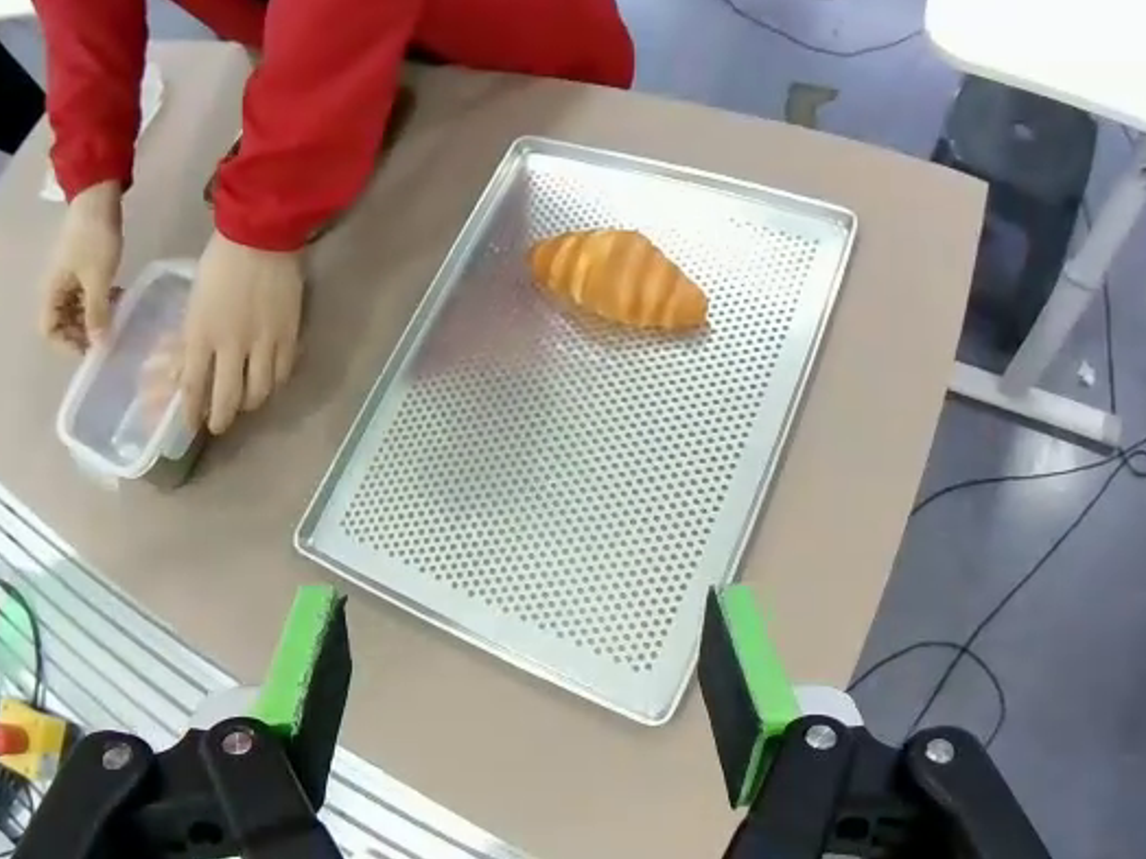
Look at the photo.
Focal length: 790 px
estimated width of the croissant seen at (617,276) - 6.6 cm
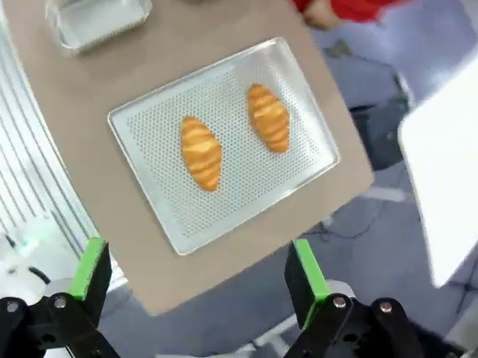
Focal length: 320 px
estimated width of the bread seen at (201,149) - 7.1 cm
